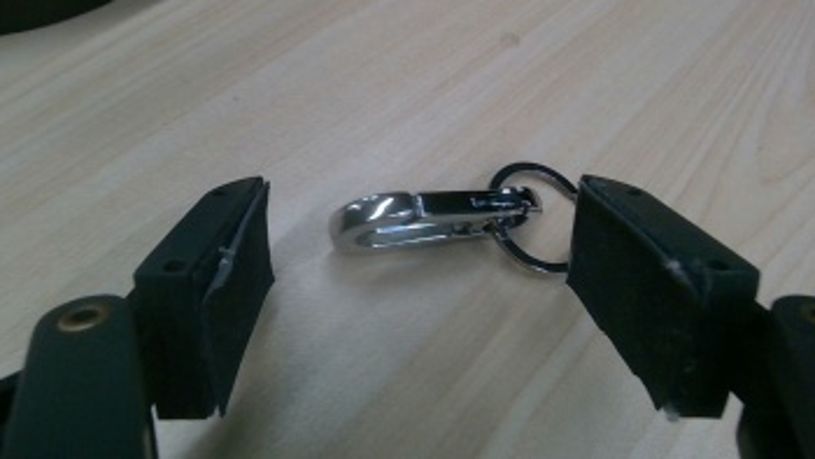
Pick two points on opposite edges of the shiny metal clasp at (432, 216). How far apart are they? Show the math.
Physical size ≈ 4.3 cm
Opposite edges: (329, 226), (540, 207)
Size in the image = sqrt((540 - 329)^2 + (226 - 207)^2) = 212 px
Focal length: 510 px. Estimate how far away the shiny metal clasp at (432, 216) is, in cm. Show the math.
Distance from the camera = focal length * physical size / size in the image = 510 * 4.3 / 212 = 10.3 cm
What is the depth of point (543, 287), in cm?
12.2
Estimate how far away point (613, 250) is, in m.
0.08
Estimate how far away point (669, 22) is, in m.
0.17
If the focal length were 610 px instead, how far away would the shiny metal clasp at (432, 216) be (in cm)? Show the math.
Distance from the camera = focal length * physical size / size in the image = 610 * 4.3 / 212 = 12.4 cm
